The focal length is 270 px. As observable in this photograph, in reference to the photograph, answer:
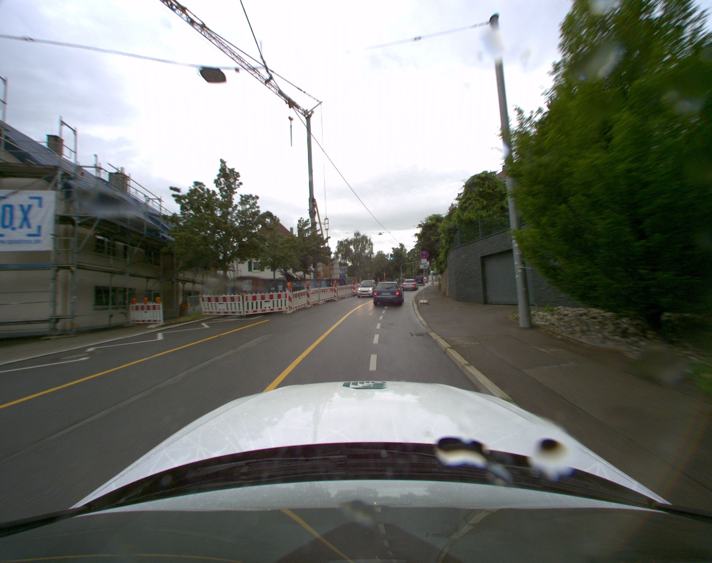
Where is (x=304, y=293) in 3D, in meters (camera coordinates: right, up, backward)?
(-3.33, -0.81, -15.76)

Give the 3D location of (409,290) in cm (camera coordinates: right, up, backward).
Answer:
(594, -134, -3256)

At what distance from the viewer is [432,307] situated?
12.8 metres

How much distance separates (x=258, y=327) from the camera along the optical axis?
30.1 feet

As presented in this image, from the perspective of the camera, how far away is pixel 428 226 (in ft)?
81.1

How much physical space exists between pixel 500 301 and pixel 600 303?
7283 mm

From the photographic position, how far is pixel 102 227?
1247cm

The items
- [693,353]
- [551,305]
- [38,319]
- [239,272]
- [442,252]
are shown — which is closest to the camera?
[693,353]

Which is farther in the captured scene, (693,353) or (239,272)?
(239,272)

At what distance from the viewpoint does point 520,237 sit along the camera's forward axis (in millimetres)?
6001

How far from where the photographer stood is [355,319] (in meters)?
10.3

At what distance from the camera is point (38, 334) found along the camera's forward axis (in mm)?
11559

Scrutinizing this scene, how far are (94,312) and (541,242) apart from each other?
62.9ft

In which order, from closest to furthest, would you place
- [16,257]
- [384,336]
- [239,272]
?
[384,336]
[16,257]
[239,272]

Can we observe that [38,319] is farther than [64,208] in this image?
No

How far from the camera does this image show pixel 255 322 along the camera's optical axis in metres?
10.6

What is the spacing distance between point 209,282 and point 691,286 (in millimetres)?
26269

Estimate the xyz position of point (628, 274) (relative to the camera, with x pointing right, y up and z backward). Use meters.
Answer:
(5.10, 0.11, -5.08)

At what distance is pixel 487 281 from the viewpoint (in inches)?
505

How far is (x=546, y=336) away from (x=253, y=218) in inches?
536

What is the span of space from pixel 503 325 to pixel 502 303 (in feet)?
17.4

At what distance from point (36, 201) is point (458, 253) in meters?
19.0

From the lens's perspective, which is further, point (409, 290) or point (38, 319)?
point (409, 290)
